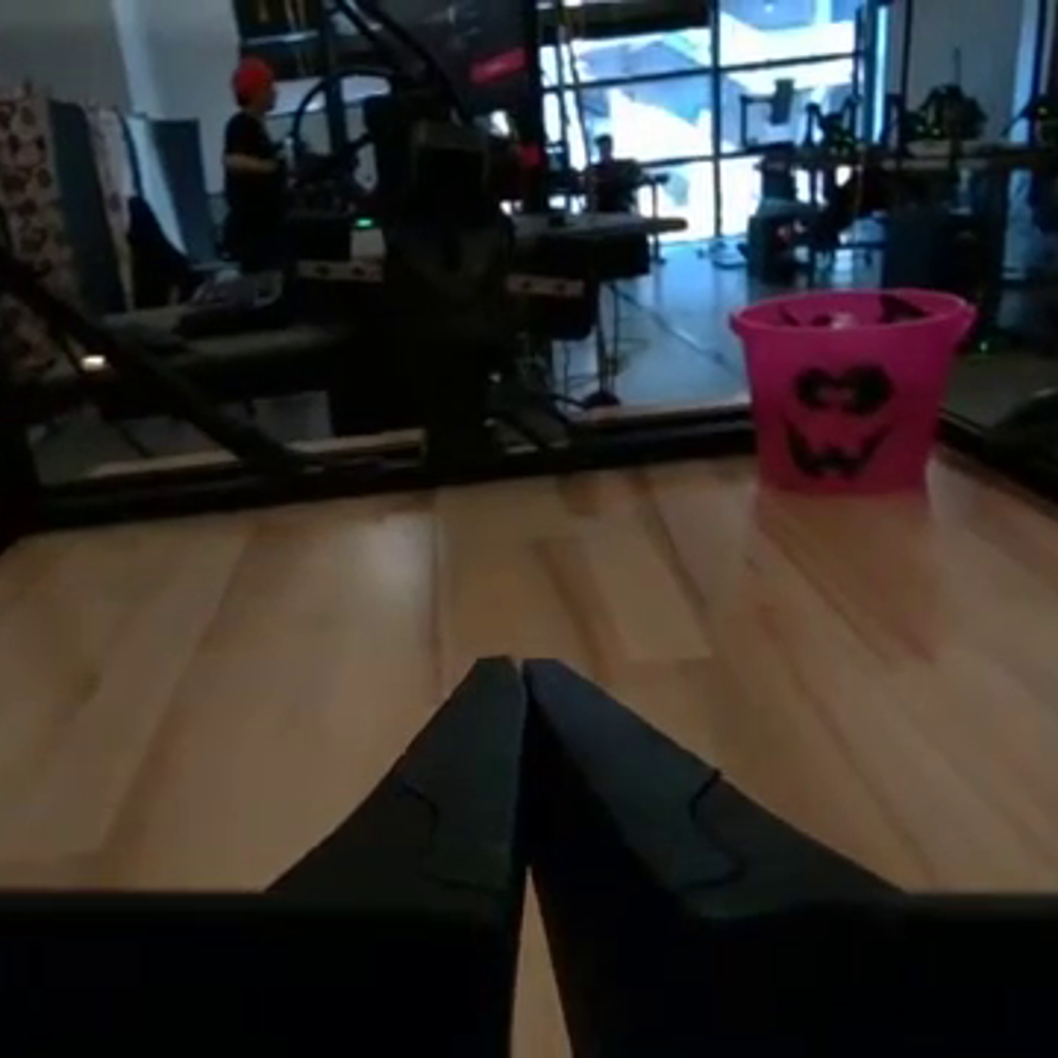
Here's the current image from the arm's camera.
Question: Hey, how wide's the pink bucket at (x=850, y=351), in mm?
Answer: 119 mm.

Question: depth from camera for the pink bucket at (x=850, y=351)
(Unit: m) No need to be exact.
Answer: 0.60 m.

